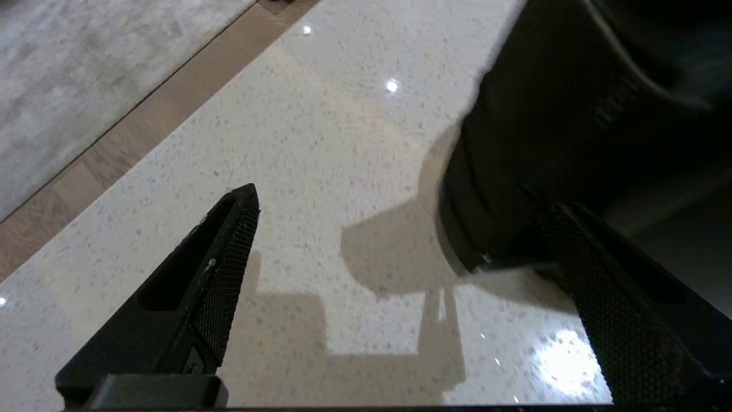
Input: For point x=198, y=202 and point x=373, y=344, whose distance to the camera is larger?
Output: Point x=198, y=202
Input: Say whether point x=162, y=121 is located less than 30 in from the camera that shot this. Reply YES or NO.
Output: NO
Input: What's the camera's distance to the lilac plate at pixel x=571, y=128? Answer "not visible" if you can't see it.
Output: not visible
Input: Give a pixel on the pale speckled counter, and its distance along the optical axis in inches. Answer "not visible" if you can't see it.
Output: x=320, y=143, 10.3 in
